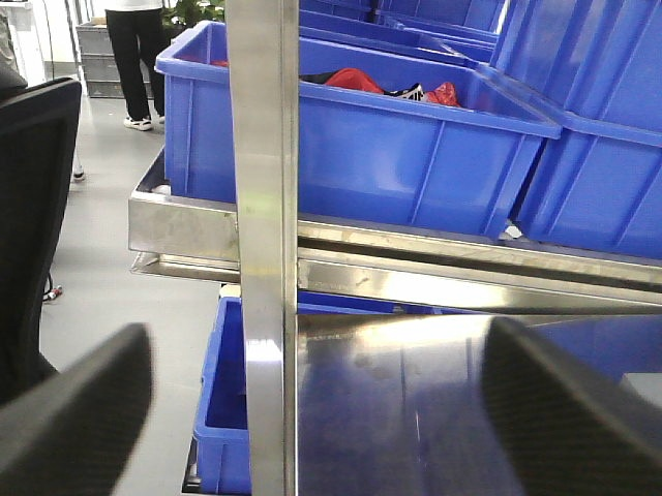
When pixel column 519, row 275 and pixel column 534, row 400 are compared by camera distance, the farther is pixel column 519, row 275.
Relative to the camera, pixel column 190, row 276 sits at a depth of 63 centimeters.
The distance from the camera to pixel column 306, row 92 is 57 centimeters.
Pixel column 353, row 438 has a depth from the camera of 44 centimeters.
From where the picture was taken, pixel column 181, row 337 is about 175 centimeters away.
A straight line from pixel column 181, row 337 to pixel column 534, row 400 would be 176 centimeters long.
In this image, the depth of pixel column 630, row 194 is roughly 66 centimeters.
